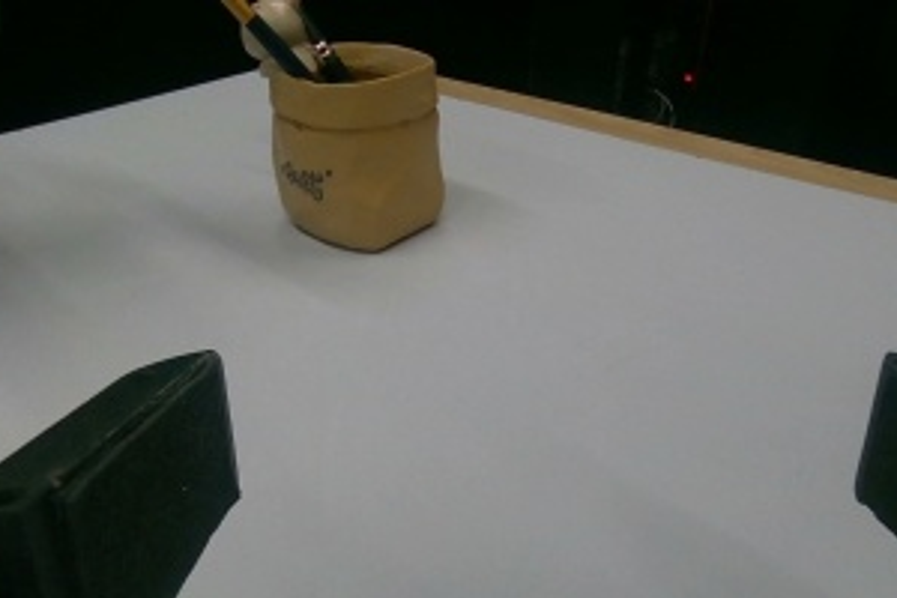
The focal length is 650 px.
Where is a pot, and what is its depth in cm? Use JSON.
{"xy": [357, 142], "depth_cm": 27.6}
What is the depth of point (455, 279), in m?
0.288
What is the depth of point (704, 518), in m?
0.182
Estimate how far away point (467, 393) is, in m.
0.226
